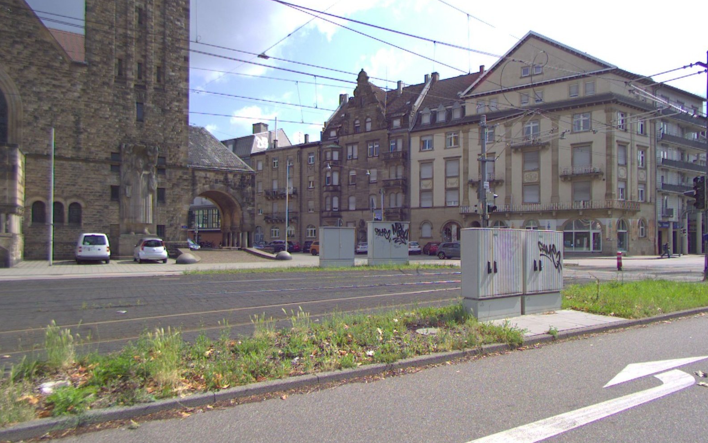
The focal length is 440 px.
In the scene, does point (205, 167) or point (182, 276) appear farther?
point (205, 167)

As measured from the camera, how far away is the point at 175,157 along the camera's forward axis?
3389cm

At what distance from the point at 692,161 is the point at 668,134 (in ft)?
21.1

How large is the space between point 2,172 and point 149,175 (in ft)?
29.0

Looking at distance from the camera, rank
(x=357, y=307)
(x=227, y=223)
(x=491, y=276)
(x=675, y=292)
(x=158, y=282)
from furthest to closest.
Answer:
(x=227, y=223) → (x=158, y=282) → (x=675, y=292) → (x=357, y=307) → (x=491, y=276)

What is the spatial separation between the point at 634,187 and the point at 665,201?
751 centimetres

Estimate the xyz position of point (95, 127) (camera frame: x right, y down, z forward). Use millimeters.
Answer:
(-18303, -6390, 31166)

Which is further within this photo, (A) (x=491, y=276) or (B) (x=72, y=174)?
(B) (x=72, y=174)

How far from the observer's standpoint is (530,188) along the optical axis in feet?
166

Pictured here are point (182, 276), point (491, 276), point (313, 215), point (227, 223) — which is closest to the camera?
point (491, 276)

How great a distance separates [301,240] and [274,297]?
196ft

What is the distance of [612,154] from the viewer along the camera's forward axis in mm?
46695

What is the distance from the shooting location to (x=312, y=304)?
27.6 feet

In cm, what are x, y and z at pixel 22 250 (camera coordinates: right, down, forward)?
(-2179, 182, 2862)

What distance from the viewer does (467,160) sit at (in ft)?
179

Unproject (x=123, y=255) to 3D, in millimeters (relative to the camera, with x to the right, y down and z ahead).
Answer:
(-16226, 2310, 30787)

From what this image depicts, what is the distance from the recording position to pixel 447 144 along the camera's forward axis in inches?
2202

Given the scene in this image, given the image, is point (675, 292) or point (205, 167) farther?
point (205, 167)

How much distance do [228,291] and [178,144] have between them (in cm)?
2708

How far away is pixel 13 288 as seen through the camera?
1075 centimetres

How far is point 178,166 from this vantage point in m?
34.0

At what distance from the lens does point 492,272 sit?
722 centimetres

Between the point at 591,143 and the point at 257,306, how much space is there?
48120mm
